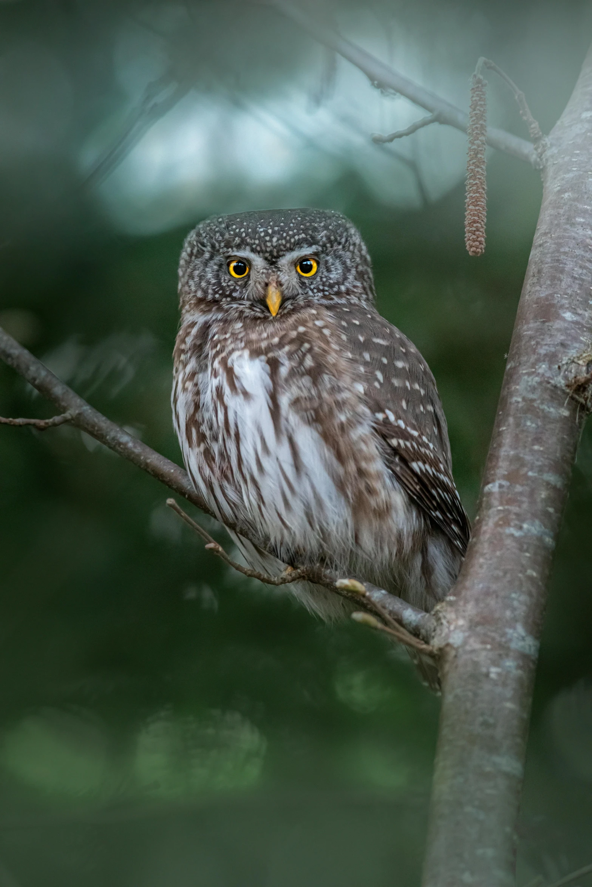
Tell me the distance from the camera to the hanging catkin. Reply in plain English.
Estimated at 16.3 inches.
I need the actual distance from the surface at (136, 224) to the hanging catkin @ (476, 170), not the on-screen one. Reply in plain English.
5.5 inches
Is the surface at (275, 210) farther from the camera than the surface at (516, 426)? Reply YES or NO.
YES
